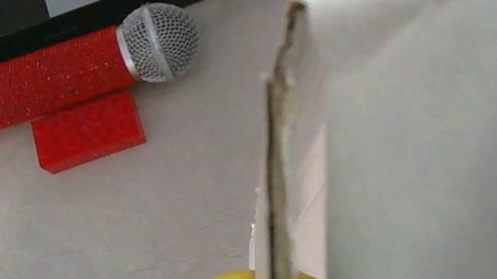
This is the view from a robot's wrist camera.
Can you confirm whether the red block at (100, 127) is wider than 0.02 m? yes
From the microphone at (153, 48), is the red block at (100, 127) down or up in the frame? down
